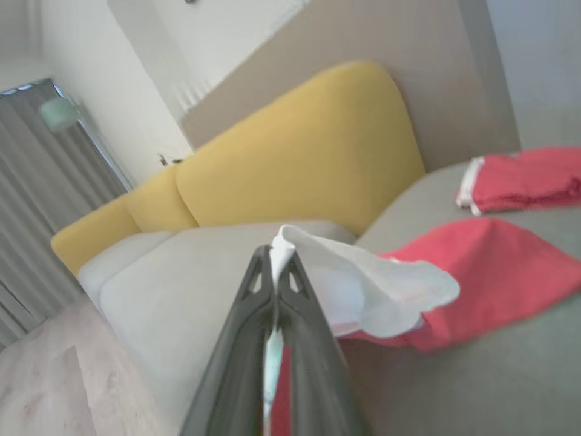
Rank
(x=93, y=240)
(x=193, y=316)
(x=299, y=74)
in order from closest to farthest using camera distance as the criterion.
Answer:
(x=193, y=316)
(x=299, y=74)
(x=93, y=240)

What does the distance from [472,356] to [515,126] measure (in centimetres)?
77.8

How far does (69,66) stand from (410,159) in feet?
9.713

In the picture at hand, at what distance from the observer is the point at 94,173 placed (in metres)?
3.074

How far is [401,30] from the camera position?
78.6 centimetres

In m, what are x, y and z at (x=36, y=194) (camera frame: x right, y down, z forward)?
(-2.505, -0.236, 2.723)

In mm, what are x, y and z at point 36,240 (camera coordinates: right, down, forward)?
(-2489, 218, 2681)

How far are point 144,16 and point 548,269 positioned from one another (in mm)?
2172

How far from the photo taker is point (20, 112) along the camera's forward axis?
2698mm

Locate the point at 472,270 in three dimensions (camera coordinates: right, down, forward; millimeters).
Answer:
(190, 56, 314)

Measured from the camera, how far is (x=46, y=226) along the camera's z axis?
2.754 metres

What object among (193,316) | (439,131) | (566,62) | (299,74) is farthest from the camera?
(299,74)

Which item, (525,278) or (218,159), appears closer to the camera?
(525,278)

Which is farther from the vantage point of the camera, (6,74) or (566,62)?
(6,74)

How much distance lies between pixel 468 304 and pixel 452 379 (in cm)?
8.1

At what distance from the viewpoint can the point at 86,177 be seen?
3025 mm

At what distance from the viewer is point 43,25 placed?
230.1cm

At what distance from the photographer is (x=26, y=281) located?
260.1 centimetres

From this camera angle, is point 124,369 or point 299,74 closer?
point 299,74

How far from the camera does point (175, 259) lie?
40.97 inches

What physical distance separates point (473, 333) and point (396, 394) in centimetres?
9.1

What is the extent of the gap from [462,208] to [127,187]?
3.455m

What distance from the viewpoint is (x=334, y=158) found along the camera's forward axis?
0.769 m
